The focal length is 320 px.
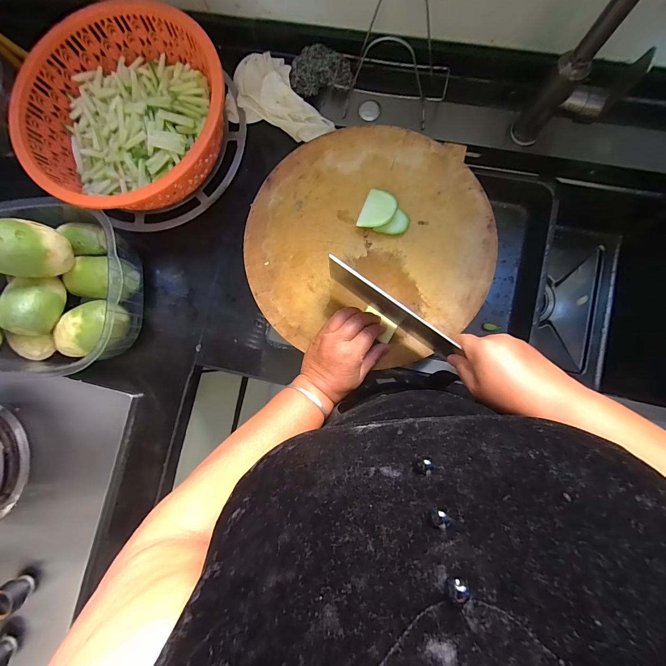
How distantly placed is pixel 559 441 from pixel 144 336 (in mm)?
564

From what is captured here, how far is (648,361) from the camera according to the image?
1.771 feet

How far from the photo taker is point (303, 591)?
13.8cm

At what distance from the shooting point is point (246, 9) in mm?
499

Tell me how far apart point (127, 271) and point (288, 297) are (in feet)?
0.84

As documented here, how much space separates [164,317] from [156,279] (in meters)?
0.07

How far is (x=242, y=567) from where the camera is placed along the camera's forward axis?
0.15 m

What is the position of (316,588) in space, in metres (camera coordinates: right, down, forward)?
(-0.007, 0.111, 0.138)

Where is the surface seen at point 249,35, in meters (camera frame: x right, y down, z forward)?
(-0.137, -0.488, 0.522)

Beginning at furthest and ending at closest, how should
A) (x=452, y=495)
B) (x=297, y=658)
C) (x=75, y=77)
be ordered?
(x=75, y=77) → (x=452, y=495) → (x=297, y=658)

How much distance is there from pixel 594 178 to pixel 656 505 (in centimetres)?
55.3

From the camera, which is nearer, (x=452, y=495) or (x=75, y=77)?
(x=452, y=495)

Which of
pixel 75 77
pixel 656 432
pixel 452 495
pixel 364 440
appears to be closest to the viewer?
pixel 452 495

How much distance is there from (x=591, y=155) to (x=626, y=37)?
138mm

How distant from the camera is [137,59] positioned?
51.2cm

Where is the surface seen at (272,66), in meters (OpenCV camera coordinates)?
(-0.100, -0.439, 0.525)

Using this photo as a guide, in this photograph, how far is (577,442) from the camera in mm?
183

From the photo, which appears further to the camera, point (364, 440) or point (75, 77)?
point (75, 77)

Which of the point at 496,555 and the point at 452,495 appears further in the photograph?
the point at 452,495

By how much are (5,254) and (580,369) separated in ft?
3.13

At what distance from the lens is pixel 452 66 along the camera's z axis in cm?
50.4

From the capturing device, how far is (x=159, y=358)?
52.1cm

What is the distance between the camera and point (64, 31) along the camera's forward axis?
1.537ft
